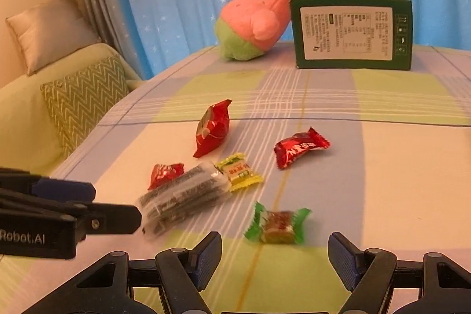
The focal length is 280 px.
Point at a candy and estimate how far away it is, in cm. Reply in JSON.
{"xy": [290, 149], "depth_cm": 25.7}
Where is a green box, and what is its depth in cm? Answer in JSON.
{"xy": [359, 31], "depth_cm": 39.3}
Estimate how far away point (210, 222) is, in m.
0.22
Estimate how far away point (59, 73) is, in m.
0.89
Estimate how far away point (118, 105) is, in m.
0.46
